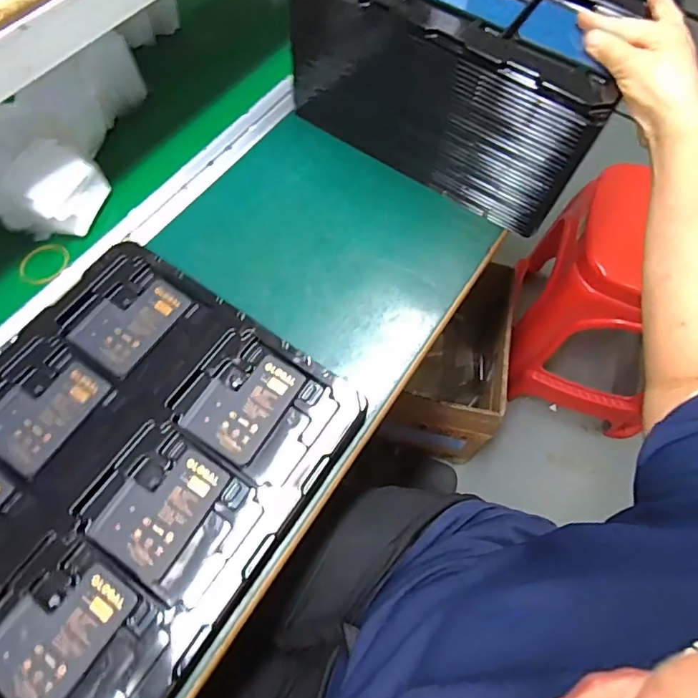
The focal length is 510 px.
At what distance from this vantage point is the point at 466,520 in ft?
1.733

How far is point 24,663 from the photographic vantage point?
0.357 meters

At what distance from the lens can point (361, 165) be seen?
568 millimetres

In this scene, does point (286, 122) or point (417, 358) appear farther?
point (286, 122)

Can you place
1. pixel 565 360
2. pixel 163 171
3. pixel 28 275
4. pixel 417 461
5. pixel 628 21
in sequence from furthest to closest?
1. pixel 565 360
2. pixel 417 461
3. pixel 163 171
4. pixel 28 275
5. pixel 628 21

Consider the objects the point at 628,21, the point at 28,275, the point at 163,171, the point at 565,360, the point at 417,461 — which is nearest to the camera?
the point at 628,21

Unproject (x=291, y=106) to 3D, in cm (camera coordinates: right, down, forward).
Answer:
(-6.9, -29.3, 59.4)

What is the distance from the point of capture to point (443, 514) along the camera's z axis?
542mm

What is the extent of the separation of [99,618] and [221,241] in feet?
1.089

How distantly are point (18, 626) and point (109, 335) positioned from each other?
0.220 metres

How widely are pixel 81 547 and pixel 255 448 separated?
0.141 meters

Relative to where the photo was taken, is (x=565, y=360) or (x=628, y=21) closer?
(x=628, y=21)

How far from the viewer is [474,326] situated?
112.4 cm

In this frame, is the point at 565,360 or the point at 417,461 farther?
the point at 565,360

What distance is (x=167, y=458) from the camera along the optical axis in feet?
1.358

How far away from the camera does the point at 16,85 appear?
1.207 ft

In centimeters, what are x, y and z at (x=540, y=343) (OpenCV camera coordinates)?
(41.0, -1.5, 109.2)

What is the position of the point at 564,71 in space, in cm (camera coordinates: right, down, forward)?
(18.6, -23.9, 42.2)

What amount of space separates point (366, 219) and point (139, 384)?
0.924 feet

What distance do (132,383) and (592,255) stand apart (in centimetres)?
75.0

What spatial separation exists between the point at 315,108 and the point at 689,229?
1.355 ft

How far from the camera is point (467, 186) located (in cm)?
53.6

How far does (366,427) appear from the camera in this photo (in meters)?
0.455
